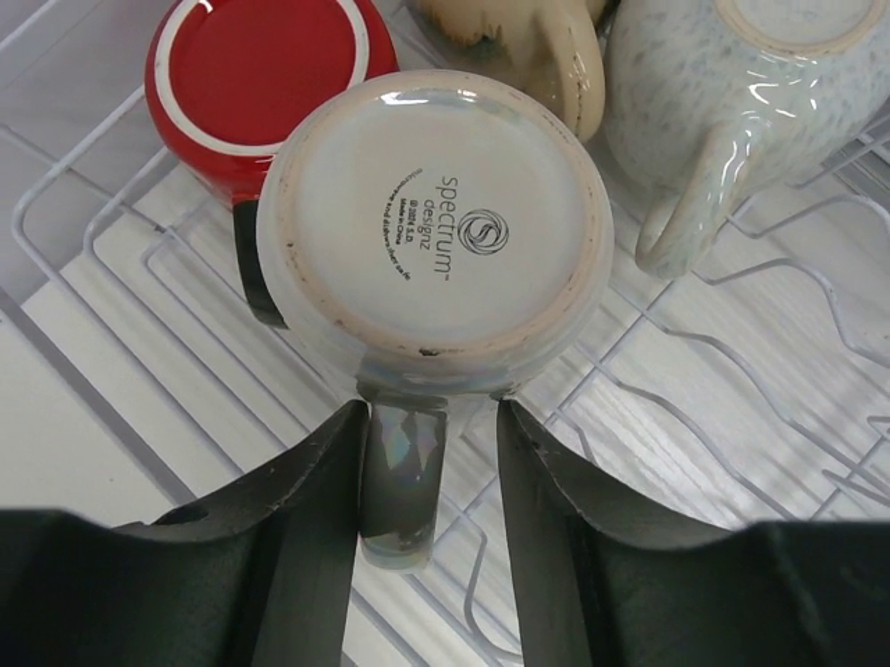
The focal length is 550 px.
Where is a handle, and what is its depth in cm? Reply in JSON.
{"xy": [682, 225], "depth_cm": 19.2}
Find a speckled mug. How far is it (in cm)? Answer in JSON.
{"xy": [733, 96], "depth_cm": 17.1}
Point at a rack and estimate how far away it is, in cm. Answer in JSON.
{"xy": [725, 388], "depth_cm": 25.8}
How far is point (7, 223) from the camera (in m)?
0.234
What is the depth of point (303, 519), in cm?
7.9
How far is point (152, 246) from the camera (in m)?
0.276
